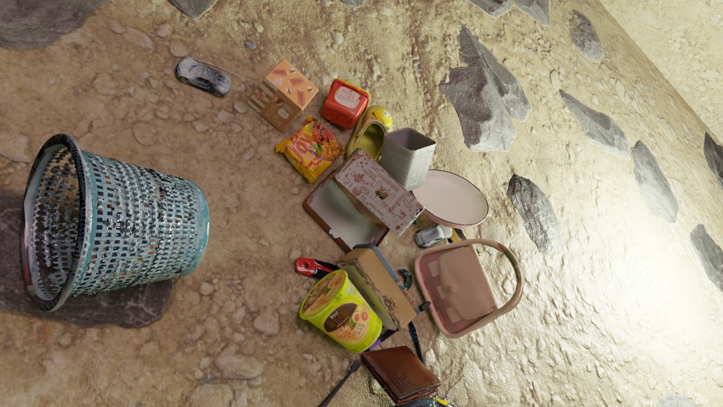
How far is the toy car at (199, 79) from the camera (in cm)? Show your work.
Opposite edges: (176, 65), (229, 89)
Actual size ≈ 11.2 cm
Size in pixels = sqrt((229 - 176)^2 + (89 - 65)^2) = 58 px
Focal length ≈ 520 px
Distance = focal length * actual size / size in pixels = 520 * 11.2 / 58 = 100.4 cm
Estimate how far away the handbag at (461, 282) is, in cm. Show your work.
Opposite edges: (425, 300), (517, 259)
Actual size ≈ 20.3 cm
Size in pixels = sqrt((517 - 425)^2 + (300 - 259)^2) = 101 px
Distance = focal length * actual size / size in pixels = 520 * 20.3 / 101 = 104.5 cm
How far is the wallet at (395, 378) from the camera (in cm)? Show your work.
Opposite edges: (361, 355), (440, 384)
Actual size ≈ 15.6 cm
Size in pixels = sqrt((440 - 361)^2 + (384 - 355)^2) = 84 px
Distance = focal length * actual size / size in pixels = 520 * 15.6 / 84 = 96.6 cm
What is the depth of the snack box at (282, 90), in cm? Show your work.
Opposite edges: (301, 72), (262, 116)
Actual size ≈ 11.9 cm
Size in pixels = sqrt((301 - 262)^2 + (116 - 72)^2) = 59 px
Distance = focal length * actual size / size in pixels = 520 * 11.9 / 59 = 104.9 cm
